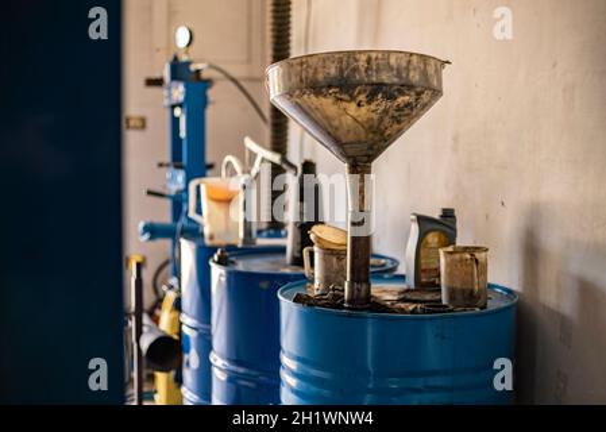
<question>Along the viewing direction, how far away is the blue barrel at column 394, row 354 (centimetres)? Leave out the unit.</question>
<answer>266.2</answer>
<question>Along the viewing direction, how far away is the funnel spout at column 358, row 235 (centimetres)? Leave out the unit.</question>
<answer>280.6</answer>
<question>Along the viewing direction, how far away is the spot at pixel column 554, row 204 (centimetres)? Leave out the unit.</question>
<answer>280.2</answer>
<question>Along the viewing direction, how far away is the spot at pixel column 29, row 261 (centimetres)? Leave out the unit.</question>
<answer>186.4</answer>
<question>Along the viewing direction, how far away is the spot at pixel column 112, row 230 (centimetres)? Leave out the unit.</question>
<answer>187.9</answer>
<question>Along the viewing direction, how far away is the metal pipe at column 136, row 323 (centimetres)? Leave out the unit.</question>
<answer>392.3</answer>
